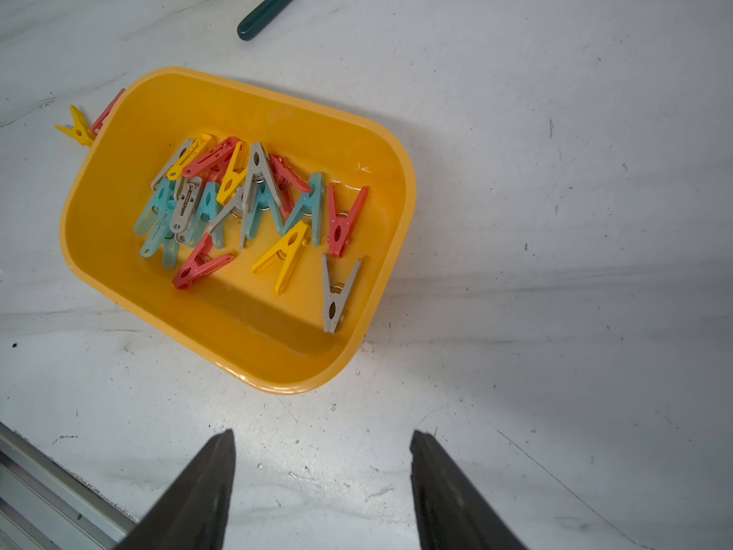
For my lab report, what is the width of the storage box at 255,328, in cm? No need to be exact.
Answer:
17 cm
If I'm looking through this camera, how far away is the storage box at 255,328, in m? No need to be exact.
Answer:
0.25 m
